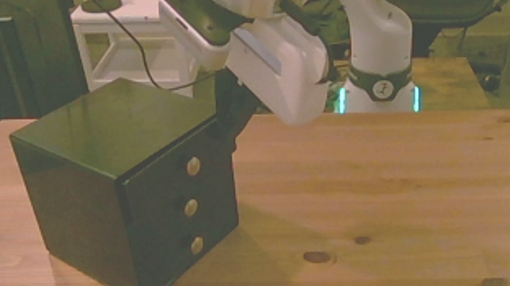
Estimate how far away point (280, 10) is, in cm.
52.0
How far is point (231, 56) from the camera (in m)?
0.579
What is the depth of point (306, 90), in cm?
52.2
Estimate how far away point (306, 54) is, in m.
0.510
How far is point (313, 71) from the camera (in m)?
0.515
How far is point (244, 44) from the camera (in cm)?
55.9
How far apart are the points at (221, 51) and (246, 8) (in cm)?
8.3
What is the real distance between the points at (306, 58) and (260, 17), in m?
0.052
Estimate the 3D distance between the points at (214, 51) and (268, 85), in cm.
8.2
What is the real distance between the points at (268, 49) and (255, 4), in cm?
4.0
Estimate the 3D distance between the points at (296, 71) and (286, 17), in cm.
4.6
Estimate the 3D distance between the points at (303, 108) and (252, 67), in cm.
6.3
